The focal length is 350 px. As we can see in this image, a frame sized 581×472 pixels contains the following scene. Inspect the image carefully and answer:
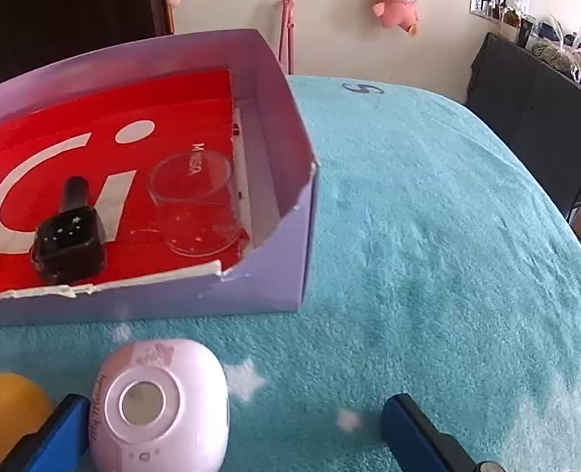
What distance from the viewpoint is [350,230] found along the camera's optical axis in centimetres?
17.2

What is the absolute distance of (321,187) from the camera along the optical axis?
0.196m

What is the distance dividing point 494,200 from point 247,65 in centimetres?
20.7

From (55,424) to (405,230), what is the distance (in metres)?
0.174

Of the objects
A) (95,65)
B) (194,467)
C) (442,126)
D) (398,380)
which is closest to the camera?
(194,467)

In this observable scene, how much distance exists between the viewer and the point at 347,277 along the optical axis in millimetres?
150

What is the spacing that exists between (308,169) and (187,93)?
0.683ft

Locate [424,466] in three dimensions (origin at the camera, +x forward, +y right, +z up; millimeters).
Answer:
(72, 39, -58)

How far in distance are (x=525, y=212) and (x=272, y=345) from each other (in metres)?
0.200

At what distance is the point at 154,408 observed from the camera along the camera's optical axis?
0.082 m

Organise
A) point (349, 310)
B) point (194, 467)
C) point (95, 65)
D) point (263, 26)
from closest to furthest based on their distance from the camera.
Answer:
1. point (194, 467)
2. point (349, 310)
3. point (95, 65)
4. point (263, 26)

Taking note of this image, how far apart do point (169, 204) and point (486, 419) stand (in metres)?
0.151

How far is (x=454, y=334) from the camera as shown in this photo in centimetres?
13.2

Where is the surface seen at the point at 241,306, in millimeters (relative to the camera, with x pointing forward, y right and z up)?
(123, -18, -26)

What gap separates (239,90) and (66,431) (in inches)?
10.44

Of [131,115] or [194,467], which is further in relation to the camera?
[131,115]

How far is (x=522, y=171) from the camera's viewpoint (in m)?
0.249

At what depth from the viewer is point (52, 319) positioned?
113 millimetres

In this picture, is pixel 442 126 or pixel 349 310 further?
pixel 442 126

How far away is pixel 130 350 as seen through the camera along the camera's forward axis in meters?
0.093

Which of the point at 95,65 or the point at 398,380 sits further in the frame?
the point at 95,65

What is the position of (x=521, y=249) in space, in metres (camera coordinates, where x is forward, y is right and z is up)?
(0.176, 0.140, -0.001)

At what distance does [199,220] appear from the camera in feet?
0.476
